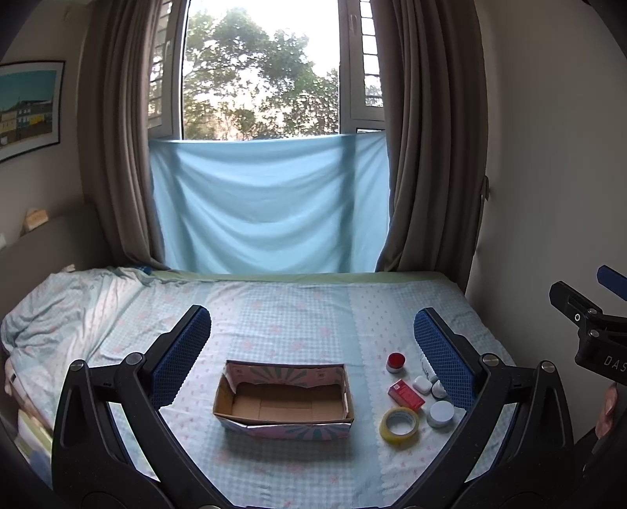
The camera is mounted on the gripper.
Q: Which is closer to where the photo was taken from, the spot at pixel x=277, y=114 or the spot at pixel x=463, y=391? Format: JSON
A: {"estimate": "spot at pixel x=463, y=391"}
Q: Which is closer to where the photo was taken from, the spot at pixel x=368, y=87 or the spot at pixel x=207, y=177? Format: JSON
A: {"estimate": "spot at pixel x=368, y=87"}
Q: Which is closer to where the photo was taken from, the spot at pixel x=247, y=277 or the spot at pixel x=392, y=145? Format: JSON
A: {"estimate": "spot at pixel x=392, y=145"}
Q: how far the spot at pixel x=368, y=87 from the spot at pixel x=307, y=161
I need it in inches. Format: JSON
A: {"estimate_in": 19.3}
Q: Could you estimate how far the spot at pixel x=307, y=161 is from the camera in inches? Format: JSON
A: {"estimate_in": 44.1}
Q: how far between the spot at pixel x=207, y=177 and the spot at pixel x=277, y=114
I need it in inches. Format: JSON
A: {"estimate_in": 18.8}
